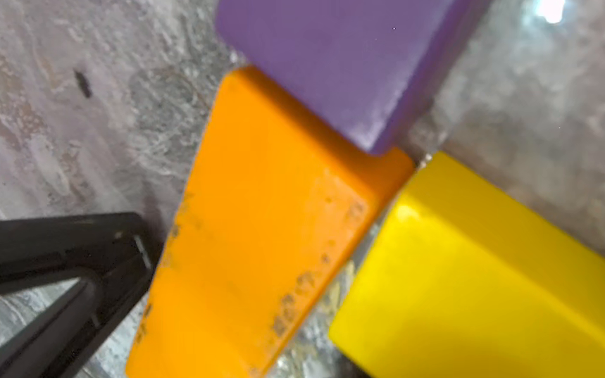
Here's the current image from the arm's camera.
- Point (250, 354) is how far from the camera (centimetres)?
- Approximately 9.0 cm.
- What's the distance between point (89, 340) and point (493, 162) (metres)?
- It comes to 0.090 m.
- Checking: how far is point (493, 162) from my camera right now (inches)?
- Estimated at 2.6 in.
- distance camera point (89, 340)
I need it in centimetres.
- 10.9 cm or so.
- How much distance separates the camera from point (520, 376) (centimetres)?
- 5.9 cm from the camera.
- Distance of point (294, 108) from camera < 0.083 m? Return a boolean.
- true
